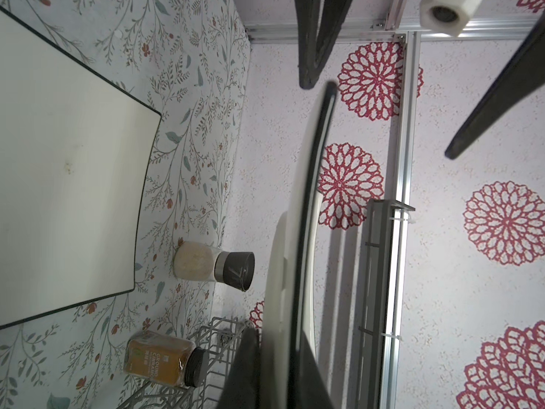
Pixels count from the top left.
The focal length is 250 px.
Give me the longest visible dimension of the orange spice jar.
About 11.2 centimeters.
